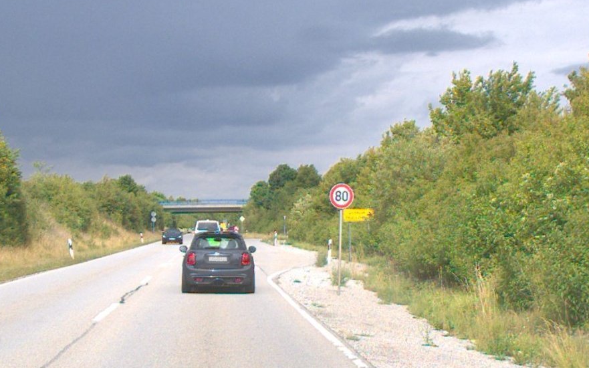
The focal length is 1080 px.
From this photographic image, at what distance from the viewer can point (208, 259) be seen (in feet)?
77.9

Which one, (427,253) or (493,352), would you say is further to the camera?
(427,253)

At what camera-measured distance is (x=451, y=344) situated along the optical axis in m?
16.8

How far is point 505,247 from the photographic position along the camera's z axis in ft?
63.3

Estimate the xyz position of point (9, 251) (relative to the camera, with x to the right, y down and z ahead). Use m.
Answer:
(-13.34, 3.04, 49.95)

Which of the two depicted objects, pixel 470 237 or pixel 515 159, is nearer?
pixel 470 237

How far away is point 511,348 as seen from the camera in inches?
603

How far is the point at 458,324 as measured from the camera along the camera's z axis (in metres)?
19.3

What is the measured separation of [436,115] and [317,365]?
43.5m

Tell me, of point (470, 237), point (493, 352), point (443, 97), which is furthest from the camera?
point (443, 97)

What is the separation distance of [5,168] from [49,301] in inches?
1243

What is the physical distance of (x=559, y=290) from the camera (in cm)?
1647

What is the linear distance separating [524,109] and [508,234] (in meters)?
21.7

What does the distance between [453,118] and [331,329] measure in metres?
34.9

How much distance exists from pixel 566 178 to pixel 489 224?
2614 millimetres

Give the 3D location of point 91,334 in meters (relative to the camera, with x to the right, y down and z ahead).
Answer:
(-2.94, 2.09, 15.49)

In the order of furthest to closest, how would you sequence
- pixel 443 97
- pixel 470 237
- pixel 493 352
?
pixel 443 97, pixel 470 237, pixel 493 352

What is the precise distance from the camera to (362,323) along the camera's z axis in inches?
747

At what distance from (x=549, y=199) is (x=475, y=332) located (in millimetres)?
5997

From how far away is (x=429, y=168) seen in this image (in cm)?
4406

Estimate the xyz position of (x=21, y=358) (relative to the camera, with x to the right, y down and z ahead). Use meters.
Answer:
(-3.21, 1.96, 12.47)

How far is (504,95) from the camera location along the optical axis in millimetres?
49386
